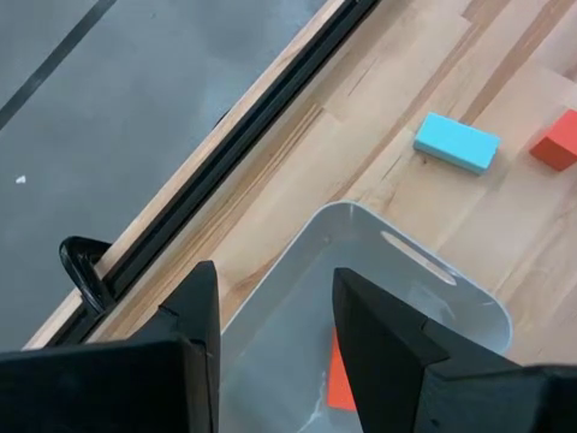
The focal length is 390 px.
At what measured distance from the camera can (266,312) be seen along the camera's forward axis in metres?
0.32

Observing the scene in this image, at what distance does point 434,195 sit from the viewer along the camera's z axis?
13.11 inches

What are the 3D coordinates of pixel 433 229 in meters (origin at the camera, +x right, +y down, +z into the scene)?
(0.119, 0.010, 0.327)

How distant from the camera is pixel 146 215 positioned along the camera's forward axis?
354mm

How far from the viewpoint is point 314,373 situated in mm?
313

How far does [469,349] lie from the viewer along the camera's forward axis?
0.07 m

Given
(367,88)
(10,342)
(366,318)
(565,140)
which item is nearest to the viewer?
(366,318)

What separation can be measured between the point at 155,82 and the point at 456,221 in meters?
1.39

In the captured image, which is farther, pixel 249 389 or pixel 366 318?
pixel 249 389

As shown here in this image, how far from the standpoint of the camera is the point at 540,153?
1.049ft

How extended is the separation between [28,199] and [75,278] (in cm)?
139.9

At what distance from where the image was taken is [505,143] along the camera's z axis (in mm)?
334

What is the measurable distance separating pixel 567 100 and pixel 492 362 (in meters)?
0.36

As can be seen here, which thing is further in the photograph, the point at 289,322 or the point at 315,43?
the point at 315,43

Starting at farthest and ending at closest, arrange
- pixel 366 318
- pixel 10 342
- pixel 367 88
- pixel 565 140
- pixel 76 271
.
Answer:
pixel 10 342
pixel 367 88
pixel 76 271
pixel 565 140
pixel 366 318

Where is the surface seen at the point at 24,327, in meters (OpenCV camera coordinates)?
(-0.957, 0.403, 1.344)

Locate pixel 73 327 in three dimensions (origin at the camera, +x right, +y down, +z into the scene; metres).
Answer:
(-0.195, 0.101, 0.341)

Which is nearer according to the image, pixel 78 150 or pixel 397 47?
pixel 397 47

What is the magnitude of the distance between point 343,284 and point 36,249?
1.62 m

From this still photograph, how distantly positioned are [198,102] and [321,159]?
3.809 feet

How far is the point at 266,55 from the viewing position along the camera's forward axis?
139.4cm

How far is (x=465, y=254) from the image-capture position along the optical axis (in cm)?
31.9

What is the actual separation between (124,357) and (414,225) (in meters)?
0.32
